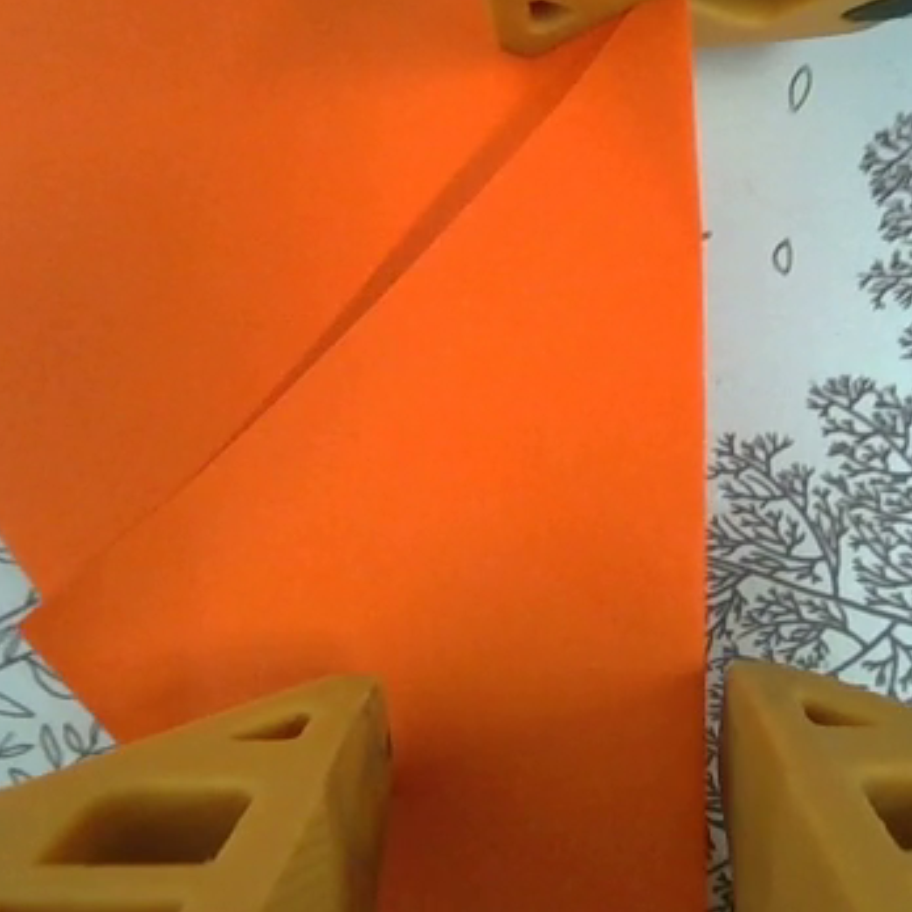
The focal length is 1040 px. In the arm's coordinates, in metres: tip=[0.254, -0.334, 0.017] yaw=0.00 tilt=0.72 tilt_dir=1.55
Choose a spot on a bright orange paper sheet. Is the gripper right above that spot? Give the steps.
Bright orange paper sheet: pixel (286, 297)
Going straight down, the gripper lands at: (553, 713)
Error right in the picture ≈ -0.028 m
Error up in the picture ≈ 0.044 m
Picture right, in the arm's axes = (cos(yaw), sin(yaw)) = (cos(0.00), sin(0.00)) = (1.000, 0.000)
Picture up, in the arm's axes = (-sin(yaw), cos(yaw)) = (0.000, 1.000)
Move = error right · picture right + error up · picture up = -0.028 · (1.000, 0.000) + 0.044 · (0.000, 1.000) = (-0.028, 0.044) m
New position = tip + move = (0.254, -0.334) + (-0.028, 0.044) = (0.226, -0.290) m
Distance to move = √((-0.028)² + 0.044²) = 0.052 m
Lined up (within 0.02 m)? 0.052 ≥ 0.02, so no
